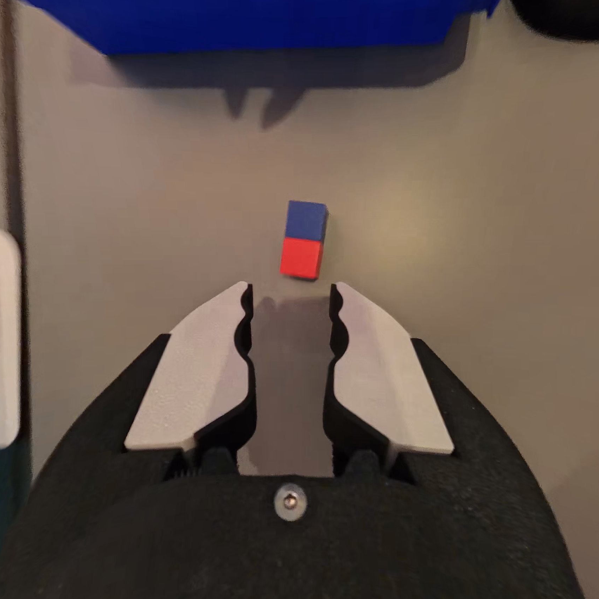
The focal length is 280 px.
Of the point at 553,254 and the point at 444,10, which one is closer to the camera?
the point at 444,10

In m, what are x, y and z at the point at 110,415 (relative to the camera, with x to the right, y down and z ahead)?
(-0.045, 0.028, 0.066)

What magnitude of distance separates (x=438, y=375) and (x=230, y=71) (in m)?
0.256

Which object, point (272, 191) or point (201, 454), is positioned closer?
point (201, 454)

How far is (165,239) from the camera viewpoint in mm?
240

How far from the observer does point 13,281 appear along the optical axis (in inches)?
10.58

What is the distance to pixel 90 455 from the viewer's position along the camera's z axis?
0.190 feet

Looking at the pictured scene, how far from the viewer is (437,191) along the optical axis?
7.86 inches

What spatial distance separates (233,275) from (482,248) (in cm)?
18.3

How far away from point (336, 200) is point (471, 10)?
123 millimetres

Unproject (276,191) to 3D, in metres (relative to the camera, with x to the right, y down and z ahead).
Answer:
(-0.018, -0.083, 0.220)

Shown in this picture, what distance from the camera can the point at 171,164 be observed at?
0.766ft

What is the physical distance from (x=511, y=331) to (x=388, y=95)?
184 mm

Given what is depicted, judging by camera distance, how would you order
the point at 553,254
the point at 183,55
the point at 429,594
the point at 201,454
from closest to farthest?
the point at 429,594
the point at 201,454
the point at 553,254
the point at 183,55

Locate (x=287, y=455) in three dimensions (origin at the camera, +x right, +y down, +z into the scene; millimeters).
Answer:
(-10, 131, 236)

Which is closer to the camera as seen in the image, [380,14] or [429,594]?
[429,594]

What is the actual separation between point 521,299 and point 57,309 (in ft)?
1.279

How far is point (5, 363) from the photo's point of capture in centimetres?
27.9

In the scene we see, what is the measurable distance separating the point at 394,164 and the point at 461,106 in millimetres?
54

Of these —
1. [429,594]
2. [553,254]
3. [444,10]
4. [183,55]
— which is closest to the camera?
[429,594]

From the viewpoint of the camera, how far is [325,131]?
0.687 feet

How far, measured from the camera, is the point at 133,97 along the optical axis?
0.768ft

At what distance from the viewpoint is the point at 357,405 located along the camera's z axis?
7.1 centimetres
